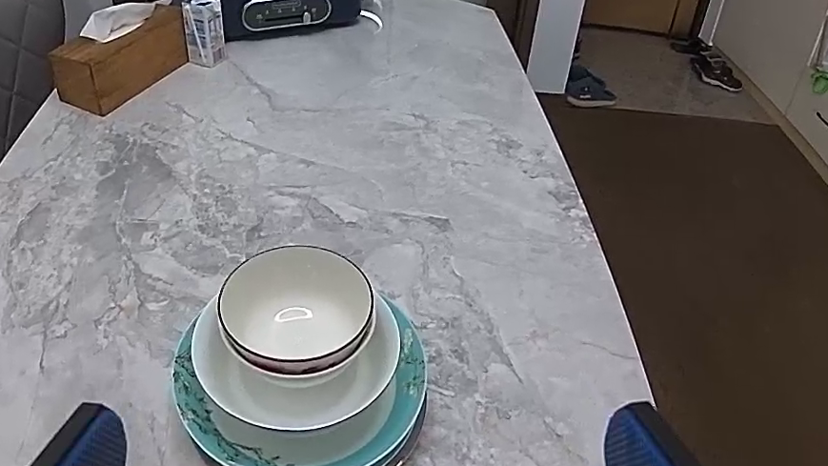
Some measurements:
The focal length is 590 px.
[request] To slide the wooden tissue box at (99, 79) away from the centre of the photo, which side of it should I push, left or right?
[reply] right
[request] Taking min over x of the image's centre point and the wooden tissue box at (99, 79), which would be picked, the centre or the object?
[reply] the object
